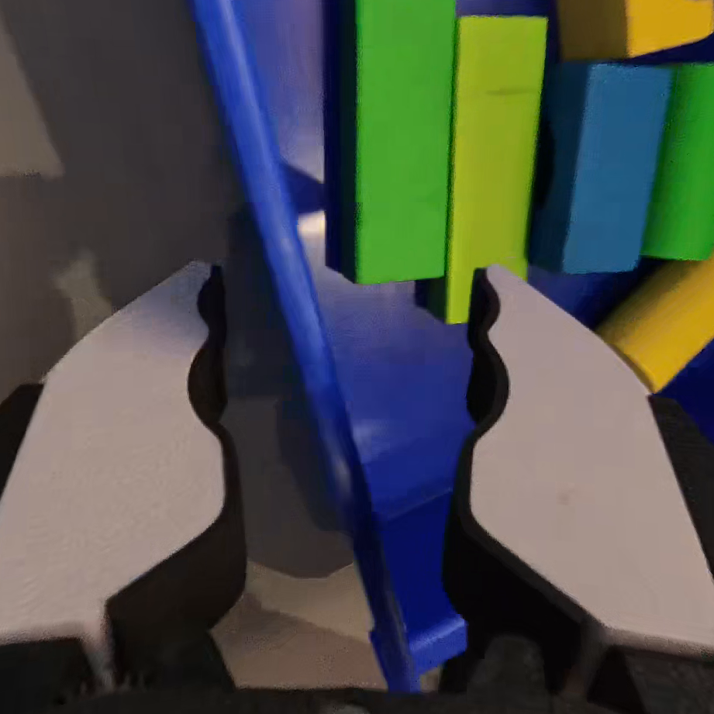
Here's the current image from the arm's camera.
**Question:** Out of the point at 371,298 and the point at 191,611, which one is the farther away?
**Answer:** the point at 371,298

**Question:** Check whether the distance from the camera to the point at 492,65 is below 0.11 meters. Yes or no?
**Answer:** no

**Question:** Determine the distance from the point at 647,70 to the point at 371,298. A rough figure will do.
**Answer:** 0.11 meters

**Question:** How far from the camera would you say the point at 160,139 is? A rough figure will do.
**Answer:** 0.16 meters

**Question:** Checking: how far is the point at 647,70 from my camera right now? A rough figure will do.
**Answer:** 0.17 meters

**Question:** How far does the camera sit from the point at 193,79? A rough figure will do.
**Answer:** 0.16 meters

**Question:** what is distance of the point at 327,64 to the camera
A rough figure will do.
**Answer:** 0.17 meters

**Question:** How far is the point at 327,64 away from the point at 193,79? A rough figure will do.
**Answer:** 0.04 meters

